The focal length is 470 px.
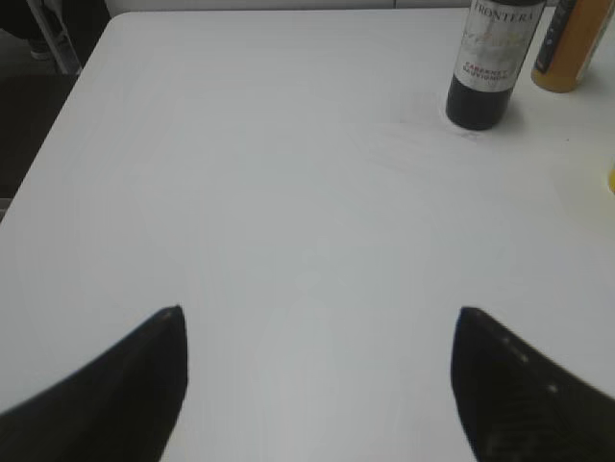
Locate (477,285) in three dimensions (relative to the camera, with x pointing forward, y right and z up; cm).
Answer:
(36.5, 12.8, -5.2)

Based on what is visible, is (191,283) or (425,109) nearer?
(191,283)

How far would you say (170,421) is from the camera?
4.25 inches

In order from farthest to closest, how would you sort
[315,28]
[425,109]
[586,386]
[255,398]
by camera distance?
[315,28] → [425,109] → [255,398] → [586,386]

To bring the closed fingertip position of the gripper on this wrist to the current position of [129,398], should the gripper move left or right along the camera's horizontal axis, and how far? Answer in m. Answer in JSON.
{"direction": "left", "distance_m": 0.035}

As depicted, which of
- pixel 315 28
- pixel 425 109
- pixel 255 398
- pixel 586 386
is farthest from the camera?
pixel 315 28

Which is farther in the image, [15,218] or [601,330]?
[15,218]

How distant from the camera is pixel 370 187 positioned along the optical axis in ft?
1.424

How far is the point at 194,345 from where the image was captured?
342mm

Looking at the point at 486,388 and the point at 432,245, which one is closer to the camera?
the point at 486,388

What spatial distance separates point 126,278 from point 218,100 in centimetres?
23.3

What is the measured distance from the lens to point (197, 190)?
438 millimetres

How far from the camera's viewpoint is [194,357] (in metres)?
0.335

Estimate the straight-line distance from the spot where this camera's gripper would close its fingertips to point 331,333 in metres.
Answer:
0.230

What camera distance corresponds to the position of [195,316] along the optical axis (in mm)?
356

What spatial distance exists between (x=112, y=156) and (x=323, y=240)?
0.766ft

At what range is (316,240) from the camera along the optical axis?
0.398 meters

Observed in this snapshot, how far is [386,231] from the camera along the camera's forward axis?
40.0cm

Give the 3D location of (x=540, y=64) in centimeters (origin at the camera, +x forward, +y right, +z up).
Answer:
(50.8, 24.5, 16.2)

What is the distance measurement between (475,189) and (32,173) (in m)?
0.418

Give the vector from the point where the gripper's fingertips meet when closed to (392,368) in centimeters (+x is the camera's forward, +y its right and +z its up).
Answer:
(20.6, 5.4, -7.1)

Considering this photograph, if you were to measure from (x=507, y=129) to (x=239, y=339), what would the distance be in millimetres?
335

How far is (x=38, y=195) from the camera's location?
0.439 metres

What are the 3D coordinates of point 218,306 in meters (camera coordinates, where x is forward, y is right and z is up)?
(0.360, -0.070, -0.068)

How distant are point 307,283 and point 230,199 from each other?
11.5cm

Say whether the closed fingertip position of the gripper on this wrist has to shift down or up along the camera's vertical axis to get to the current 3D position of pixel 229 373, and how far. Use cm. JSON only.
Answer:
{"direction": "down", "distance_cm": 7.6}

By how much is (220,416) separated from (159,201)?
0.669ft
